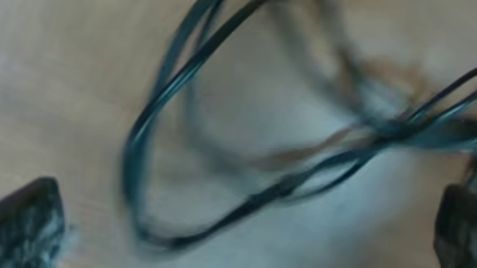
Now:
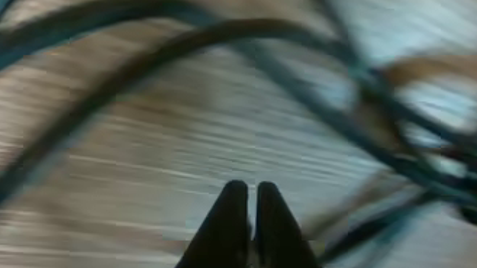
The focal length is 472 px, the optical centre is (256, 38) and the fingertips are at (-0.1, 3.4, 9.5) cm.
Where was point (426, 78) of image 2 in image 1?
[379, 76]
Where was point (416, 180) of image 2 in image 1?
[369, 123]
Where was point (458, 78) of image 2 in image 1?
[398, 81]
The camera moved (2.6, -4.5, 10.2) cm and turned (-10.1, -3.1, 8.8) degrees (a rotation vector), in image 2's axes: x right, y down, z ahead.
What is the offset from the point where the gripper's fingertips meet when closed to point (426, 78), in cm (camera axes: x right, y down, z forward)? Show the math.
In image 1: (379, 76)
Lens distortion: small
Corrected for the turn = (379, 76) rotated by (10.1, 3.1, -8.8) degrees = (405, -29)
Disparity in y = -29 - 78 = -107 px
Pixels from centre = -29 - 38 = -67 px
Depth = (focal length · move down - pixels from centre · move ahead) / disparity = (472 · (-4.5) - (-67) · 10.2) / (-107) = (-2124 - (-683.4)) / (-107) = -1440.6 / (-107) = 13.5 cm
Right of the camera = (x - centre x) · depth / focal length = (426 - 256) · 13.5 / 472 = 4.9 cm
Down from the camera = (y - centre y) · depth / focal length = (78 - 38) · 13.5 / 472 = 1.1 cm
Offset = (right, down, depth) - fingertips = (4.9, 1.1, 13.5) - (-0.1, 3.4, 9.5) = (5.0, -2.3, 4.0) cm
Between the fingers? no
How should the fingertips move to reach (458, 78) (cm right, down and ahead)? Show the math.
In image 1: (398, 81)
Lens distortion: small
Corrected for the turn = (398, 81) rotated by (10.1, 3.1, -8.8) degrees = (425, -27)
Disparity in y = -27 - 78 = -105 px
Pixels from centre = -27 - 38 = -65 px
Depth = (focal length · move down - pixels from centre · move ahead) / disparity = (472 · (-4.5) - (-65) · 10.2) / (-105) = (-2124 - (-663)) / (-105) = -1461 / (-105) = 13.9 cm
Right of the camera = (x - centre x) · depth / focal length = (458 - 256) · 13.9 / 472 = 5.9 cm
Down from the camera = (y - centre y) · depth / focal length = (78 - 38) · 13.9 / 472 = 1.2 cm
Offset = (right, down, depth) - fingertips = (5.9, 1.2, 13.9) - (-0.1, 3.4, 9.5) = (6.0, -2.2, 4.4) cm
Between the fingers? no
